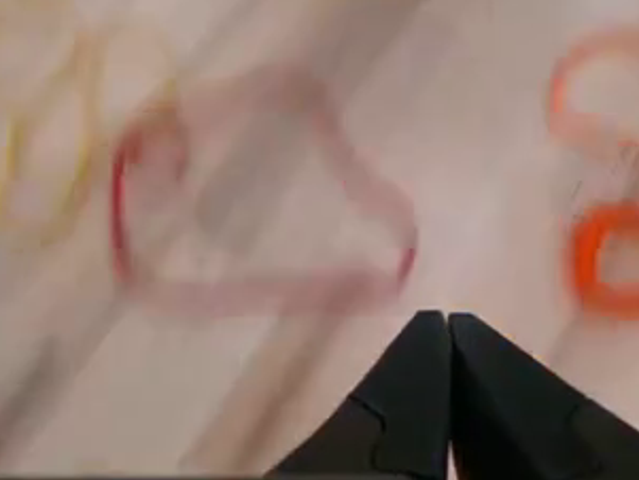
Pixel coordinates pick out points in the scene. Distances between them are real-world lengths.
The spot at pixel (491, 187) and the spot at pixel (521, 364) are 179 millimeters apart.
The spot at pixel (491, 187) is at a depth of 254 millimeters.
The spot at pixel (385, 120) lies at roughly 252 millimeters from the camera.
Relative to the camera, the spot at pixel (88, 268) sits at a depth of 223 millimeters.
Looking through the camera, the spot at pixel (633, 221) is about 262 millimeters away.
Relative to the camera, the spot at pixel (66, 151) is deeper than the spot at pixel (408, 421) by 159 millimeters.
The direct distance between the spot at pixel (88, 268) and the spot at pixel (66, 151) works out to 39 millimeters.
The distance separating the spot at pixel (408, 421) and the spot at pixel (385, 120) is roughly 193 millimeters.
